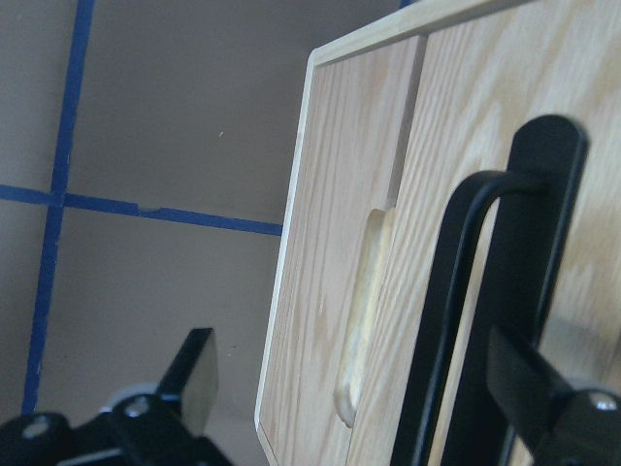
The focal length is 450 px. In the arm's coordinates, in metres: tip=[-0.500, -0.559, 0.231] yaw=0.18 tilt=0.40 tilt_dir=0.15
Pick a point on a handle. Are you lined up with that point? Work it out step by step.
Handle: at (456, 321)
Going straight down, the gripper lands at: (226, 222)
Error right in the image ≈ 0.026 m
Error up in the image ≈ 0.013 m (measured parallel to the ground, though from here the point appears below the landing spot)
Image right, in the arm's axes = (cos(yaw), sin(yaw)) = (cos(0.18), sin(0.18)) = (0.984, 0.179)
Image up, in the arm's axes = (-sin(yaw), cos(yaw)) = (-0.179, 0.984)
Move = error right × image right + error up × image up = 0.026 × (0.984, 0.179) + 0.013 × (-0.179, 0.984) = (0.023, 0.017) m
New position = tip + move = (-0.500, -0.559) + (0.023, 0.017) = (-0.477, -0.542) m
Distance to move = √(0.023² + 0.017²) = 0.029 m
Lined up (within 0.02 m)? 0.029 ≥ 0.02, so no
